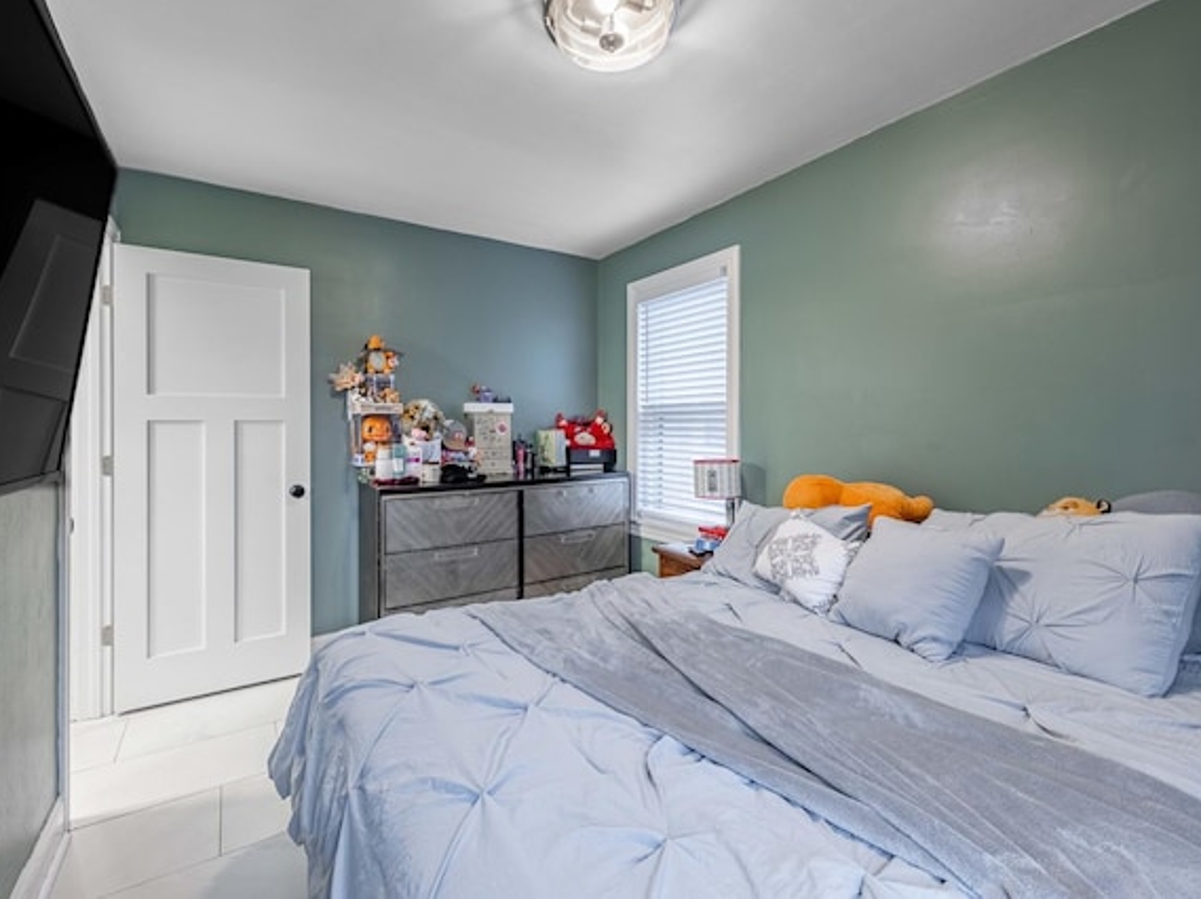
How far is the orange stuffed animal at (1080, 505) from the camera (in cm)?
180.3
